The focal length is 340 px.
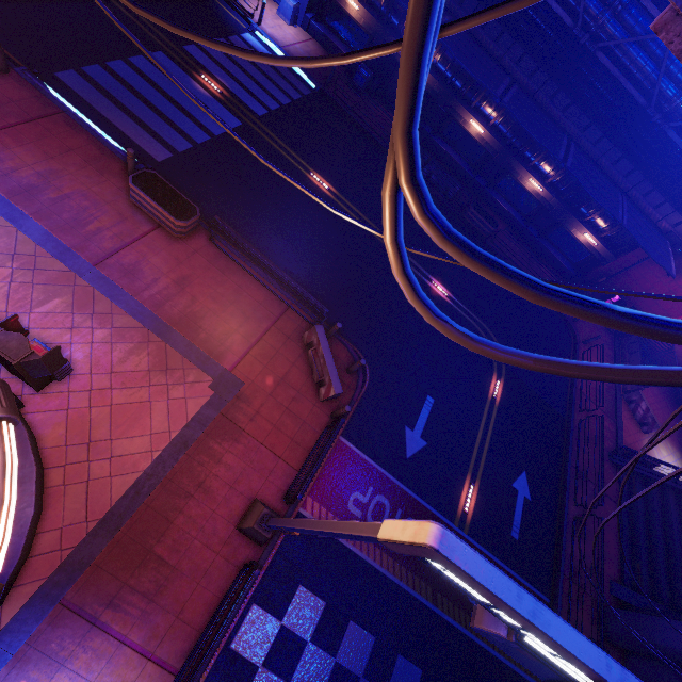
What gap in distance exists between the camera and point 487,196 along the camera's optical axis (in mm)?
23188

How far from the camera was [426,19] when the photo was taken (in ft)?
7.11

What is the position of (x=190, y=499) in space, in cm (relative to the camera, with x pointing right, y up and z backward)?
(-390, -410, -883)

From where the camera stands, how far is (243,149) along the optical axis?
15.1 meters

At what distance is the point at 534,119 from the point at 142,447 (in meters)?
21.7

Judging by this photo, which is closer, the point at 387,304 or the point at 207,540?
the point at 207,540

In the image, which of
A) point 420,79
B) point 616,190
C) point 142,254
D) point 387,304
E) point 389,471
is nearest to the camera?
point 420,79

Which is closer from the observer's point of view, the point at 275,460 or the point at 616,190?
the point at 275,460

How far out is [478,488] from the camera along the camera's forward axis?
1355cm

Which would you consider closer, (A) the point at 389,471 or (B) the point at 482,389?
(A) the point at 389,471

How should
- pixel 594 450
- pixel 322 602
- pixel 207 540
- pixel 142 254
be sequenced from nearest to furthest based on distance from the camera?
pixel 207 540
pixel 322 602
pixel 142 254
pixel 594 450

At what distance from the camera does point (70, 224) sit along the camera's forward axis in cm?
1022

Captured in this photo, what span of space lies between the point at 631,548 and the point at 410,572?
12.5m

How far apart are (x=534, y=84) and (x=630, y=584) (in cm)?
2471

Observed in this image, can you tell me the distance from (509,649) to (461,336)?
464cm

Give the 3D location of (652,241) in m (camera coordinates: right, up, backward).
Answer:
(16.44, 5.25, -17.98)

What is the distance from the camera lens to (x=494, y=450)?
14.8m

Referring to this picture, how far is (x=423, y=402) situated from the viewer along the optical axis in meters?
14.0

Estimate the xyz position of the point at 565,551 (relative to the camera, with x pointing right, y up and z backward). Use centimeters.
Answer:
(926, -868, -1407)

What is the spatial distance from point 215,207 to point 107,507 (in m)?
10.5

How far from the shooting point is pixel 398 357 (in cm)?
1438

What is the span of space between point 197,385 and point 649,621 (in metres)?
18.0

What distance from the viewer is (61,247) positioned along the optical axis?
32.2 ft
